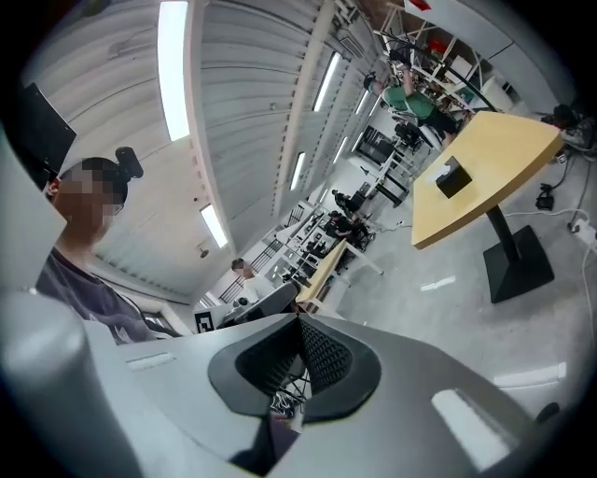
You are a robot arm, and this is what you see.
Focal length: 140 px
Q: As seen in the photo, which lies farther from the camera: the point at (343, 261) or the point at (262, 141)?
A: The point at (343, 261)
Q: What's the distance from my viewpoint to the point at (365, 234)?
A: ~339 centimeters
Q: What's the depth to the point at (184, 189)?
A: ~160 centimeters
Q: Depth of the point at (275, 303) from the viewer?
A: ~19 centimeters
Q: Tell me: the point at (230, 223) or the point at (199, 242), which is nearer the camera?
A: The point at (199, 242)
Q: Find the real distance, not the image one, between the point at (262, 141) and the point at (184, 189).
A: ~162 centimeters
